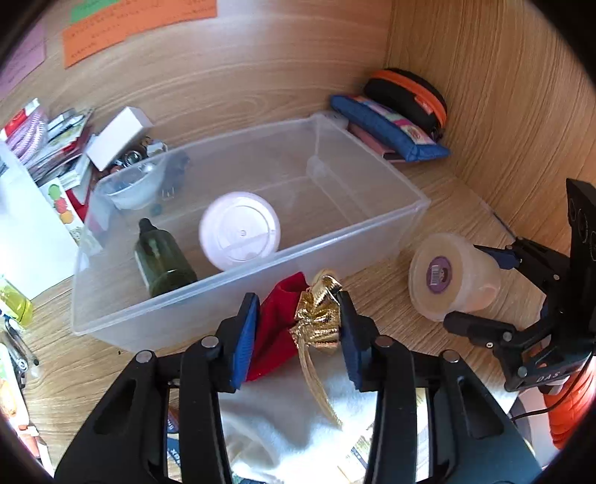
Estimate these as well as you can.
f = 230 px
In camera coordinates, the gold ribbon bow at (320, 317) has a depth of 10.3 centimetres.
Of the blue zip pouch at (391, 130) and the red cloth pouch at (275, 328), the camera is farther from the blue zip pouch.
The white box at (119, 137) sits 16.9 centimetres from the camera.
From the viewpoint of this photo, the pale round lid at (240, 231) is 15.0 centimetres away.
From where the picture was taken, the green bottle at (163, 260) is about 15.0 centimetres away.
From the viewpoint of this photo, the black-and-orange case at (409, 97) is 26.8 centimetres away.
Pixel (366, 133) sits 32.8 centimetres from the camera.
